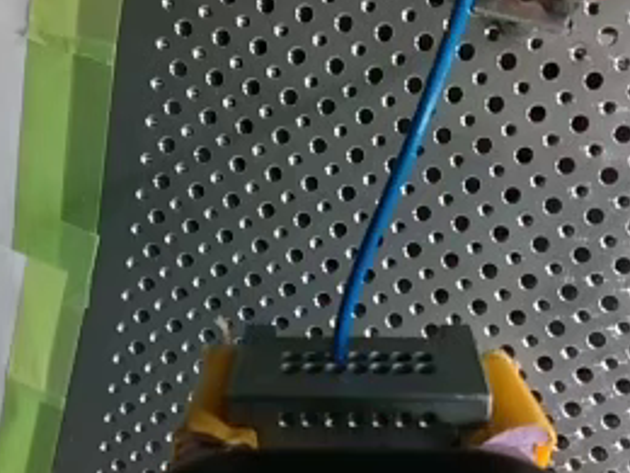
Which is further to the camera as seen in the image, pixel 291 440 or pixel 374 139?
pixel 374 139

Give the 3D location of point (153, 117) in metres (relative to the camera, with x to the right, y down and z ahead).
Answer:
(-0.085, -0.063, 0.393)

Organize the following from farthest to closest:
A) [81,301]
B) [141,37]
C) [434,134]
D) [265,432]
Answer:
[81,301], [141,37], [434,134], [265,432]

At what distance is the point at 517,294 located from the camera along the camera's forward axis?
365 millimetres

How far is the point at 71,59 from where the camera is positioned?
396 millimetres

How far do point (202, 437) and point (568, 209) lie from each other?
0.910 ft

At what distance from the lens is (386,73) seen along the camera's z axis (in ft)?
1.173

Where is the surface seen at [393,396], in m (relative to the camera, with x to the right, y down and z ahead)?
(0.012, 0.025, 0.114)

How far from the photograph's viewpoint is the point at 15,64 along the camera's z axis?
40.5 centimetres

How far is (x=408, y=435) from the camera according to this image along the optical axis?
0.117 m

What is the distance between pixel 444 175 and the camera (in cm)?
36.1

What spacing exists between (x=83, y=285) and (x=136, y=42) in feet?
0.460

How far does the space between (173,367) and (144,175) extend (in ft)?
0.365

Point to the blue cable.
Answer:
[410,149]

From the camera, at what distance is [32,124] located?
41.0cm

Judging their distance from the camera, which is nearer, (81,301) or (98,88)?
(98,88)

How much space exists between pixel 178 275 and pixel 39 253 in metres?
0.084

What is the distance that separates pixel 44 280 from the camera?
431mm

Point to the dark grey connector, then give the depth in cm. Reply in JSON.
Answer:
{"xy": [357, 377], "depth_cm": 11.9}
